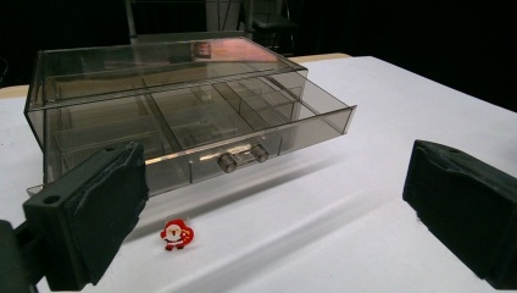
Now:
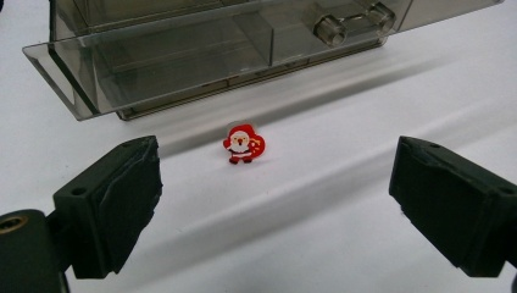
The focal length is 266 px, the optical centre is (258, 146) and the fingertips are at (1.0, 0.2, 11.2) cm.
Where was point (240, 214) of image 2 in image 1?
[171, 292]
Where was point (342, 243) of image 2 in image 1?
out of view
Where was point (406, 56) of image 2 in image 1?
[308, 158]
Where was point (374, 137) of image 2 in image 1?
[280, 223]
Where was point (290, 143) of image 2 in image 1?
[215, 231]
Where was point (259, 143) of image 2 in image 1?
[188, 233]
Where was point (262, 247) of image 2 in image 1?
out of view
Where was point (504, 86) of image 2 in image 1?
[371, 180]
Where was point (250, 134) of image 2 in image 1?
[181, 226]
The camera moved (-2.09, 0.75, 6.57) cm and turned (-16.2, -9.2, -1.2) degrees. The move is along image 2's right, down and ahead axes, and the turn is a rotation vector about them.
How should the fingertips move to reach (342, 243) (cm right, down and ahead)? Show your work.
Match in image 1: out of view, so can't triangulate
Depth: about 13.6 cm
Right of the camera = (x - centre x) * depth / focal length = (342 - 258) * 13.6 / 266 = 4.3 cm
Down from the camera = (y - centre y) * depth / focal length = (243 - 146) * 13.6 / 266 = 5.0 cm
From the fingertips = (right, down, depth) - fingertips = (4.3, 5.0, 13.6) - (1.0, 0.2, 11.2) = (3.3, 4.8, 2.4) cm
Is that point where the fingertips would close? no
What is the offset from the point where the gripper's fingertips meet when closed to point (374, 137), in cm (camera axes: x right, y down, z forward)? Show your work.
Match in image 1: (280, 223)
Lens distortion: small
With the camera's turn undone = (280, 223) rotated by (16.2, 9.2, 1.2) degrees = (322, 147)
Shift in x = 322 - 374 = -52 px
Pixels from centre = 322 - 258 = 64 px
Depth = (focal length * move right - pixels from centre * move ahead) / shift = (266 * (-2.09) - 64 * 6.57) / (-52) = (-555.94 - 420.48) / (-52) = -976.42 / (-52) = 18.8 cm
Right of the camera = (x - centre x) * depth / focal length = (374 - 258) * 18.8 / 266 = 8.2 cm
Down from the camera = (y - centre y) * depth / focal length = (137 - 146) * 18.8 / 266 = -0.6 cm
From the fingertips = (right, down, depth) - fingertips = (8.2, -0.6, 18.8) - (1.0, 0.2, 11.2) = (7.2, -0.8, 7.6) cm
Is that point where the fingertips would close? no
